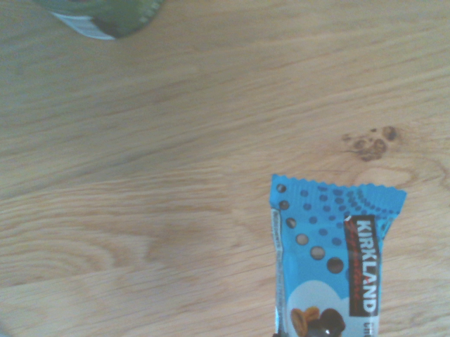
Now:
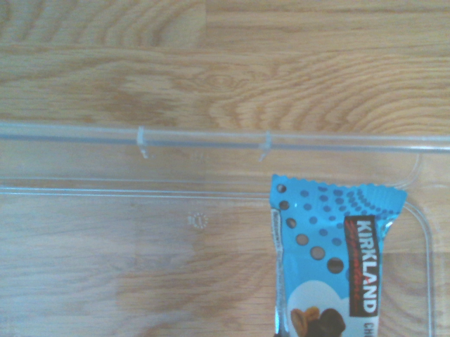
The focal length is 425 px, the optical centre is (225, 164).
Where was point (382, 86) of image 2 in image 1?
out of view
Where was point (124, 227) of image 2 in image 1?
out of view
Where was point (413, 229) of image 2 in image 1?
out of view
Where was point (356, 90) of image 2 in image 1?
out of view
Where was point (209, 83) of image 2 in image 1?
out of view
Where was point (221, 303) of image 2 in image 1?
out of view
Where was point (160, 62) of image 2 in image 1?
out of view
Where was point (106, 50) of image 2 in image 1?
out of view
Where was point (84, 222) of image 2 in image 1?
out of view
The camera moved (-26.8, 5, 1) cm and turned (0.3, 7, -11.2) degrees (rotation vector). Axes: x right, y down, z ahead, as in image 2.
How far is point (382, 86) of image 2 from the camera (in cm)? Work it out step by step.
Same point in image 1: out of view, so can't triangulate
Estimated depth ≈ 21.7 cm
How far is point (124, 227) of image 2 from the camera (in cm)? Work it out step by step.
Same point in image 1: out of view, so can't triangulate
Estimated depth ≈ 19.8 cm
